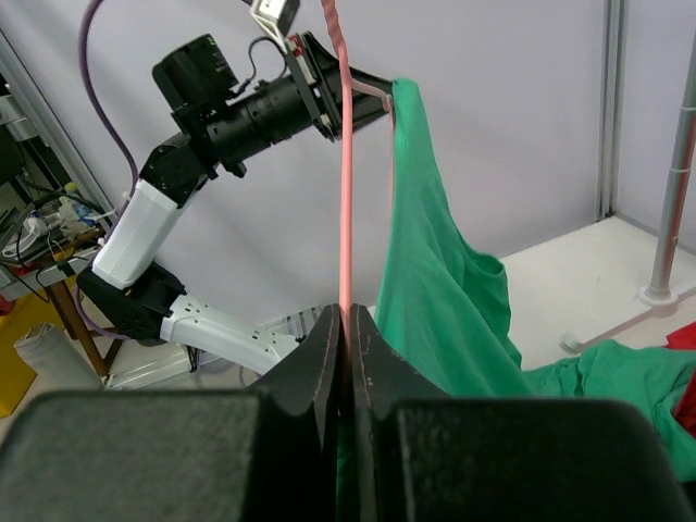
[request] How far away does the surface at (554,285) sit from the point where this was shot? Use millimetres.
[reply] 833 mm
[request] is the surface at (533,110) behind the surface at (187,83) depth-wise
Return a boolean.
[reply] True
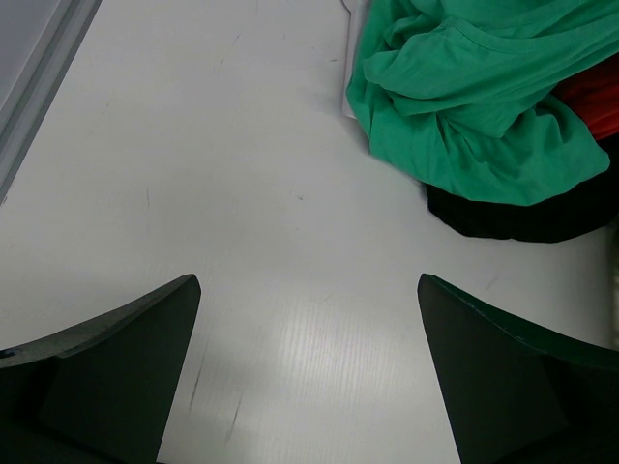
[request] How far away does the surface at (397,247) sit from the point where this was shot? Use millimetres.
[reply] 412 mm
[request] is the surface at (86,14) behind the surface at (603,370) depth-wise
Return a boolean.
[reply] True
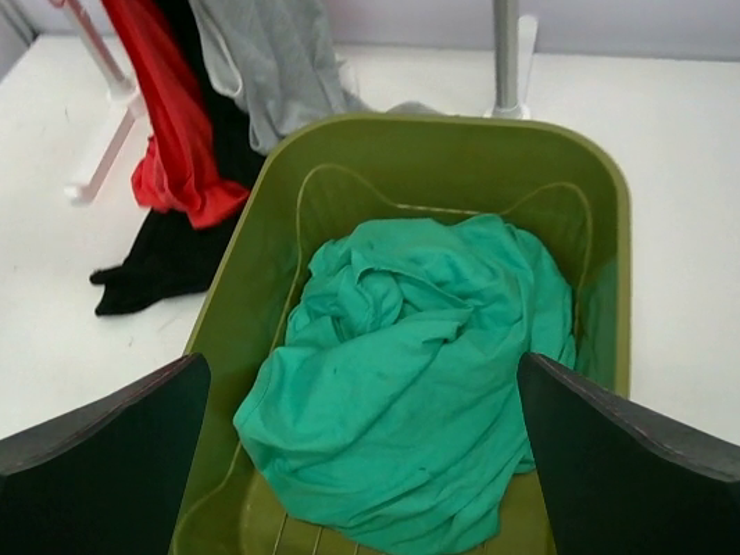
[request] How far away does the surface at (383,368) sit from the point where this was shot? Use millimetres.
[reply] 392 mm
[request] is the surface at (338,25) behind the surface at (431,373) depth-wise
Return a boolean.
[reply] True
